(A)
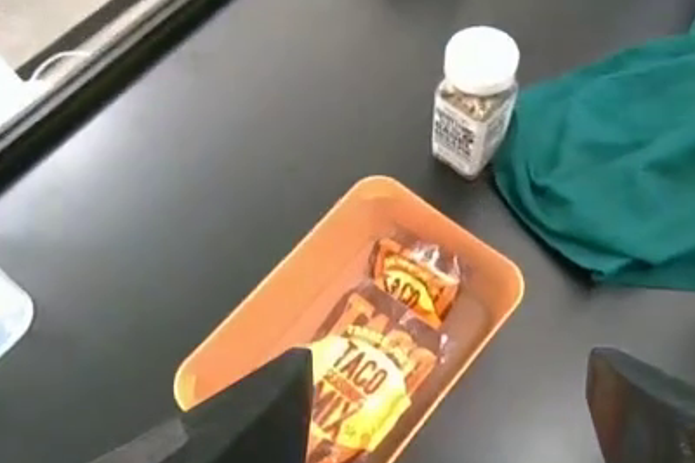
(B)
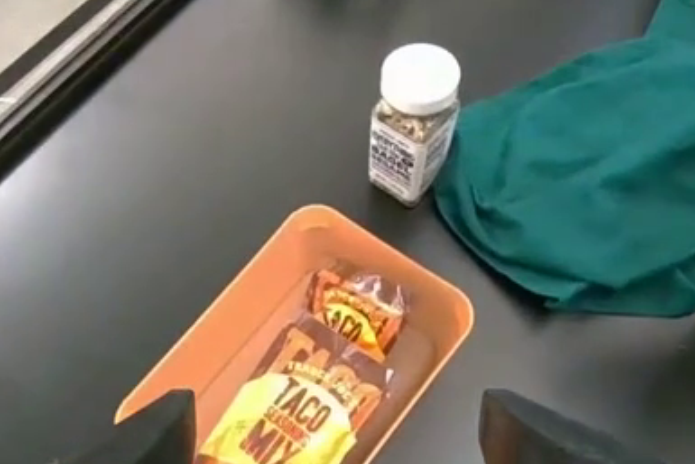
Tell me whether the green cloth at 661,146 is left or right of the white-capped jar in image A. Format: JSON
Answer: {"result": "right"}
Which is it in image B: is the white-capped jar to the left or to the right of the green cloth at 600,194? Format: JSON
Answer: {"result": "left"}
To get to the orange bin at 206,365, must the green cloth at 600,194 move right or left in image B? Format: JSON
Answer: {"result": "left"}
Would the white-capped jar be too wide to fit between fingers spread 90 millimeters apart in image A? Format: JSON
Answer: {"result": false}
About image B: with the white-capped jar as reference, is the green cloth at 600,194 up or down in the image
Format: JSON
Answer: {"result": "down"}
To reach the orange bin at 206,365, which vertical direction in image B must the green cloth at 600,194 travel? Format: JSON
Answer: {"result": "down"}
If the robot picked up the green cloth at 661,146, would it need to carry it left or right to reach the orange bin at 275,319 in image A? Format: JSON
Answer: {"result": "left"}
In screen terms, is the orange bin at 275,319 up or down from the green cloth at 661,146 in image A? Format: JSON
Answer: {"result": "down"}
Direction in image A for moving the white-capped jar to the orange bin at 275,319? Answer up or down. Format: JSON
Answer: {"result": "down"}
